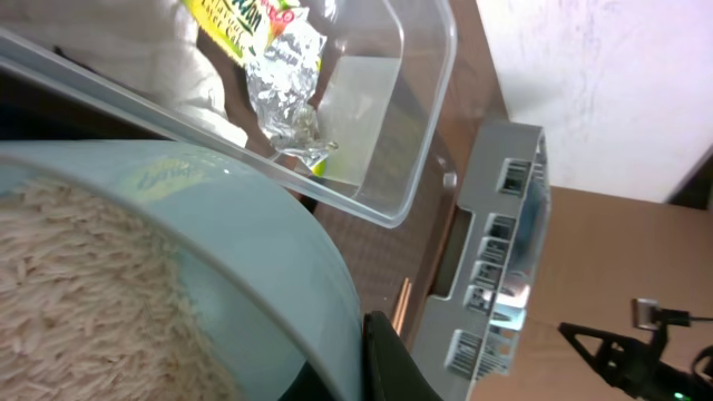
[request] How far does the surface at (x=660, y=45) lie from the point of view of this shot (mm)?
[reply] Close to 481 millimetres.
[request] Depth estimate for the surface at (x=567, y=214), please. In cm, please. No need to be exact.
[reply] It's 108 centimetres away.
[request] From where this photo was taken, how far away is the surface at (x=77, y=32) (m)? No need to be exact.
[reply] The surface at (x=77, y=32) sits about 0.15 metres away.
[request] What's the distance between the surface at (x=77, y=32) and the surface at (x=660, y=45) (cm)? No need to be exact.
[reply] Roughly 63 centimetres.
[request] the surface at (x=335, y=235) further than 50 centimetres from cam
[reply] no
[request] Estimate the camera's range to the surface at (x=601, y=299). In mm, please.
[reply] The depth is 981 millimetres.
